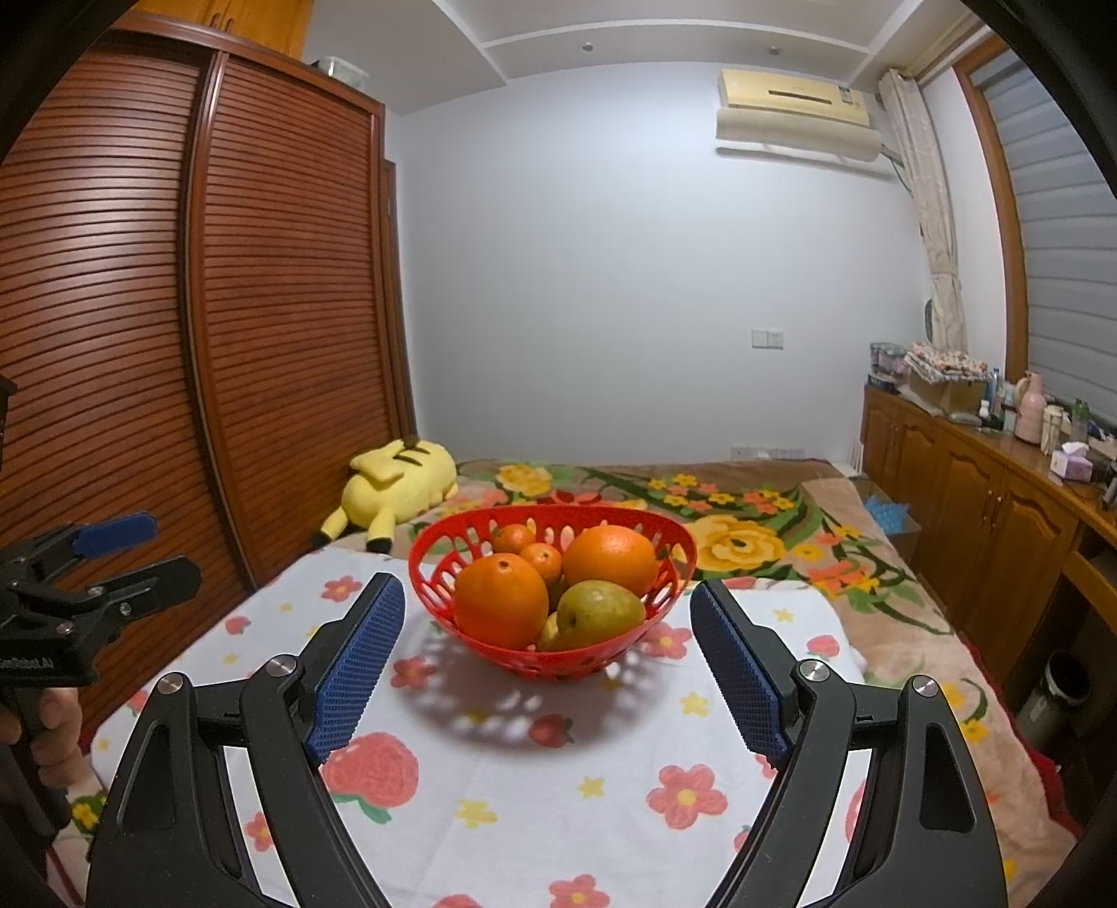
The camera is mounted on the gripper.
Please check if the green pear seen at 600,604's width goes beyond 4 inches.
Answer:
No
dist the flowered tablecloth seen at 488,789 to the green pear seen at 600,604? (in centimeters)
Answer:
15.8
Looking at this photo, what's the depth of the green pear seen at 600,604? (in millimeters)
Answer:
279
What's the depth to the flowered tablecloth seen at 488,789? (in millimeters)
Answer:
233
